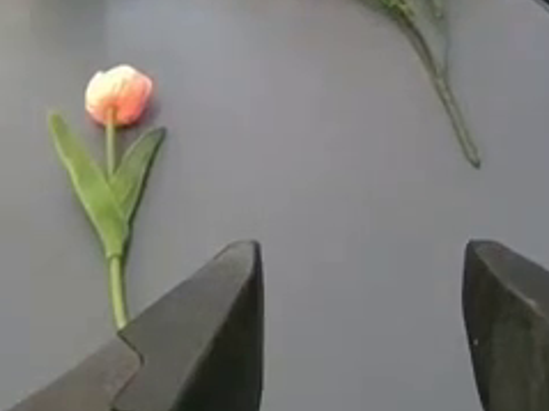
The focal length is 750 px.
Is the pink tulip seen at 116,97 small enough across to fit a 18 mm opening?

No.

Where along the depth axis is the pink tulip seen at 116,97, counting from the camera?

424 mm.

